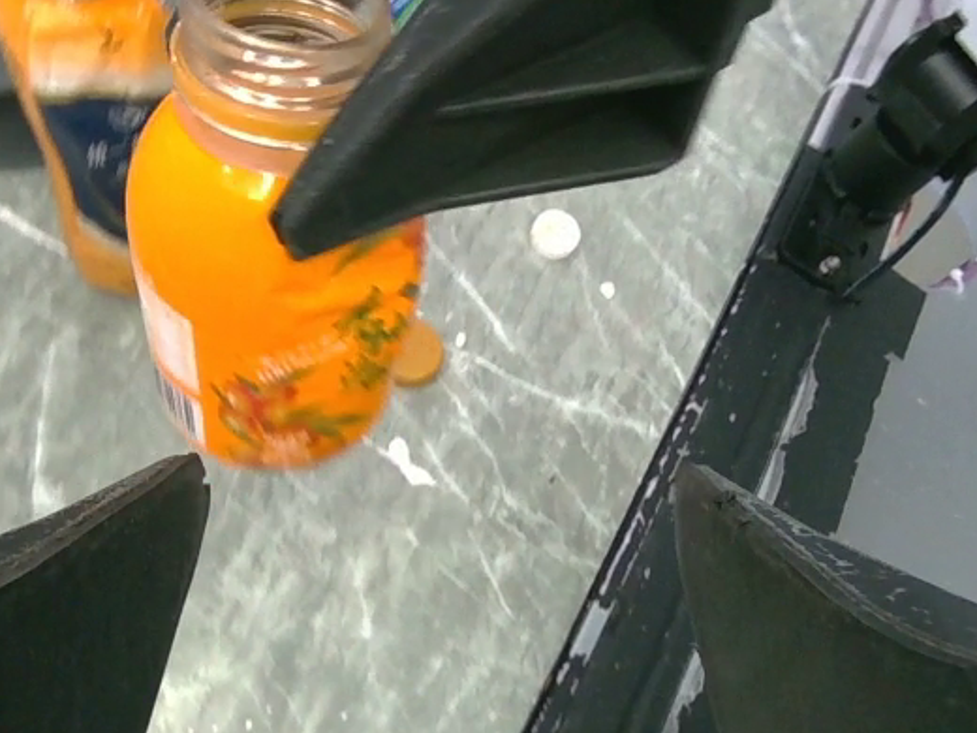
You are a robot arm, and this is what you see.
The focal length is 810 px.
(1) My fingers vs the short stubby orange bottle near (277, 331): how far apart, left to right (centimeters)?
Solution: 3.4 cm left
(2) I need the approach-axis distance from the fingertips to the short stubby orange bottle near (277, 331). Answer in centimeters.
Solution: approx. 3.2 cm
